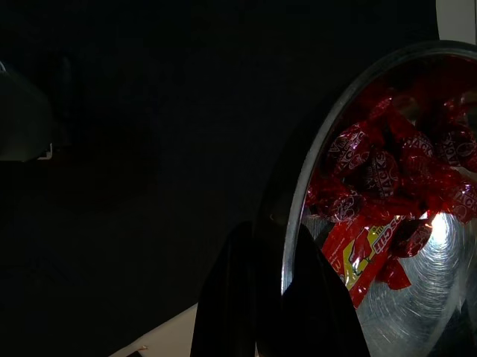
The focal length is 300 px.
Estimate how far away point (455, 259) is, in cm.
18.2
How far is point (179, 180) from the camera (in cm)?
60.5
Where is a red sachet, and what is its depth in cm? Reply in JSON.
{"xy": [348, 152], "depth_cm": 13.6}
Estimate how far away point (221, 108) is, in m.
0.593
